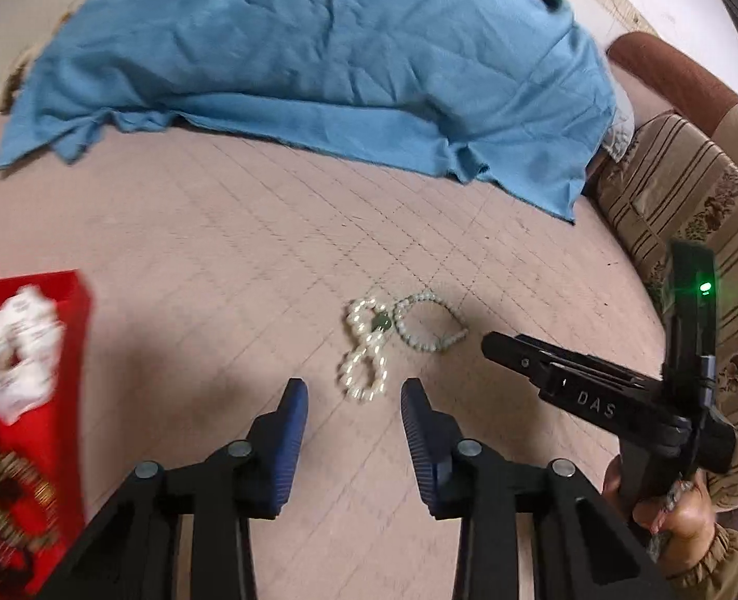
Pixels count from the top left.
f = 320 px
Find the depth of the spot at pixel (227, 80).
~29.7 cm.

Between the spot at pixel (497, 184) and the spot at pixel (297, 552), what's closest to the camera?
The spot at pixel (297, 552).

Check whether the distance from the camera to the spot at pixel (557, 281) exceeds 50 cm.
No.

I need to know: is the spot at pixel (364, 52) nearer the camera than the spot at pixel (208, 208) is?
No.

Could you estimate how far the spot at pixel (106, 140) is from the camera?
~26.5 cm.

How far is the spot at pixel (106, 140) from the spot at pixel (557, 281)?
~59.9 cm.

